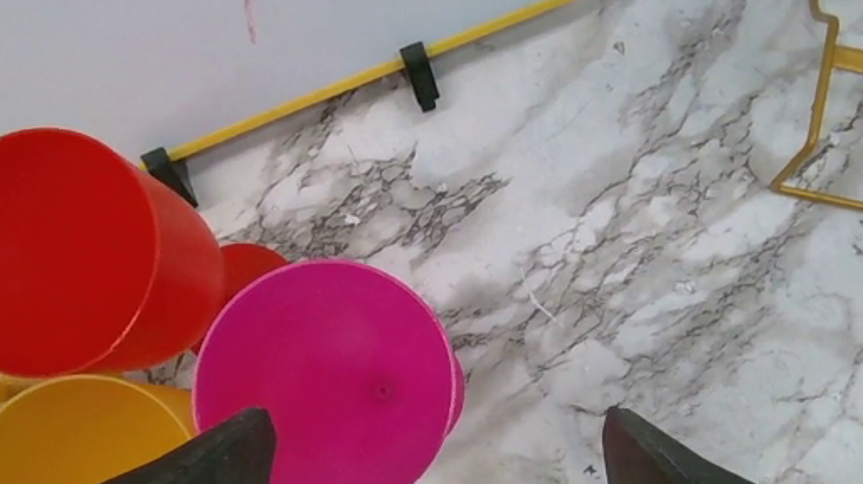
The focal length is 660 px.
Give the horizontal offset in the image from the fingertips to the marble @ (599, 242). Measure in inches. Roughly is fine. 3 inches right
